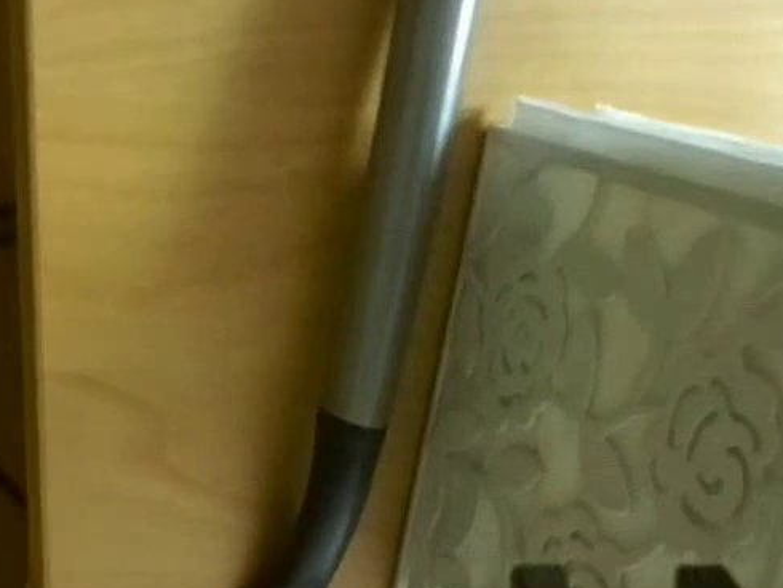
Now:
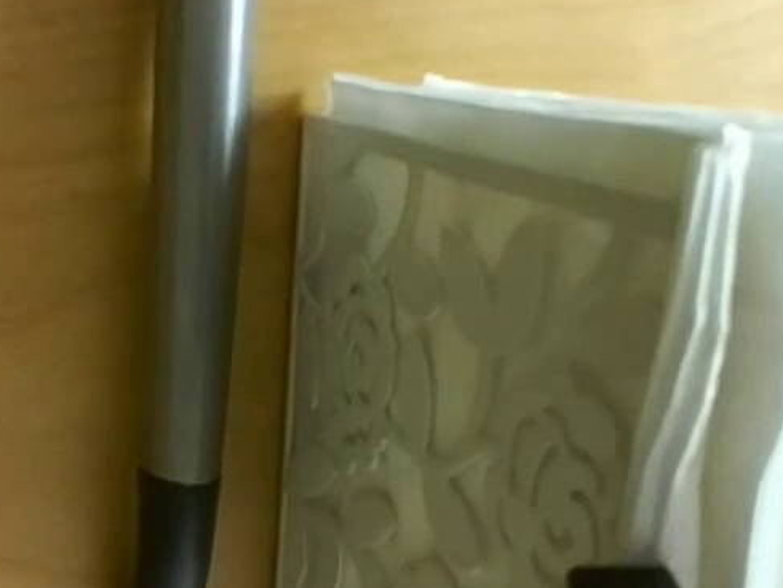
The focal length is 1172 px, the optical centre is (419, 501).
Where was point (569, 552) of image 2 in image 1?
[719, 495]
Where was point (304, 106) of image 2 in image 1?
[486, 119]
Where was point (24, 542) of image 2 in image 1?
[211, 466]
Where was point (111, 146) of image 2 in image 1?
[332, 137]
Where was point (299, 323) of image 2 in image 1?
[462, 302]
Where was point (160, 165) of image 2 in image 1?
[378, 157]
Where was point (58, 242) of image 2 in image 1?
[278, 213]
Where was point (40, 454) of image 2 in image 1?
[236, 391]
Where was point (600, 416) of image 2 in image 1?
[766, 388]
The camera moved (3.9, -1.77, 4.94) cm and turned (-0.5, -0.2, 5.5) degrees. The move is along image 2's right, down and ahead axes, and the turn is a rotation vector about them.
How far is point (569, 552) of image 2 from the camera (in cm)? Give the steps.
Same point in image 1: (719, 495)
Lens distortion: small
Without the rotation = (719, 495) rotated by (0.5, 0.2, -5.5) degrees = (721, 456)
Parallax in x = 721 - 569 = 152 px
Pixels from centre = 721 - 419 = 302 px
Depth = (focal length * move right - pixels from centre * move ahead) / parallax = (1172 * 3.9 - 302 * 4.94) / 152 = (4570.8 - 1491.88) / 152 = 3078.92 / 152 = 20.3 cm
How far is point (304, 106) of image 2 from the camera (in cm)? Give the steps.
Same point in image 1: (486, 119)
Lens distortion: small
Without the rotation = (486, 119) rotated by (0.5, 0.2, -5.5) degrees = (453, 103)
Parallax in x = 453 - 304 = 149 px
Pixels from centre = 453 - 419 = 34 px
Depth = (focal length * move right - pixels from centre * move ahead) / parallax = (1172 * 3.9 - 34 * 4.94) / 149 = (4570.8 - 167.96) / 149 = 4402.84 / 149 = 29.5 cm
